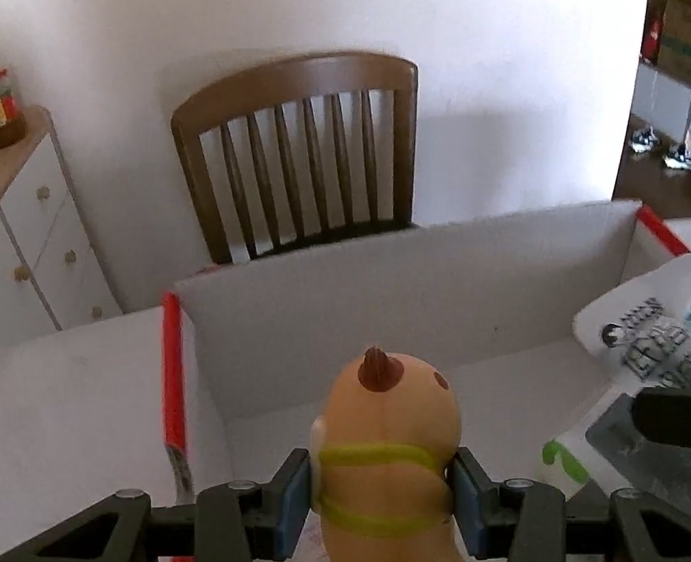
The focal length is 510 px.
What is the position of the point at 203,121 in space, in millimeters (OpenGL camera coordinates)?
(-234, 265, -795)

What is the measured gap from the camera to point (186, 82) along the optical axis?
86.3cm

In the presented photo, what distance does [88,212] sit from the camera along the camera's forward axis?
953 mm

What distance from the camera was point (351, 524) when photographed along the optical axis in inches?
4.88

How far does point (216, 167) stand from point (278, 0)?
1.063 feet

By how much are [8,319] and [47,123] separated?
16.50 inches

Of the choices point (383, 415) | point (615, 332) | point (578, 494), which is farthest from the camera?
point (578, 494)

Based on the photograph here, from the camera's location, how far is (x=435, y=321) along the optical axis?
0.956 feet

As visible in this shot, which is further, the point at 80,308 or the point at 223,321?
the point at 80,308

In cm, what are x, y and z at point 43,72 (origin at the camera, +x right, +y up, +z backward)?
(-55.2, 39.5, -76.2)

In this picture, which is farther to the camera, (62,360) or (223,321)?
(62,360)

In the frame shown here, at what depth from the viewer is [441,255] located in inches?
10.45

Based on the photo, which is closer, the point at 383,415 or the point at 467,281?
the point at 383,415

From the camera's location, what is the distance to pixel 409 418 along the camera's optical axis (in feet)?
0.422

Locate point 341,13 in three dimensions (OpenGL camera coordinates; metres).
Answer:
(-0.014, 0.493, -0.852)

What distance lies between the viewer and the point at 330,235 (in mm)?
1036

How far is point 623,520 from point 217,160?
2.925 feet

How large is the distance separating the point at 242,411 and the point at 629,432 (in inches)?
8.72

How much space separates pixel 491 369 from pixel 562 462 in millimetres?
96

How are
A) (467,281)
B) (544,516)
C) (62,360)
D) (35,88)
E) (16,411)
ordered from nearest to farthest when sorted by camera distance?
(544,516), (467,281), (16,411), (62,360), (35,88)

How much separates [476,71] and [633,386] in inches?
38.15

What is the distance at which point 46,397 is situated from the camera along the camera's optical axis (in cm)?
33.0

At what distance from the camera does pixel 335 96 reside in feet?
2.977
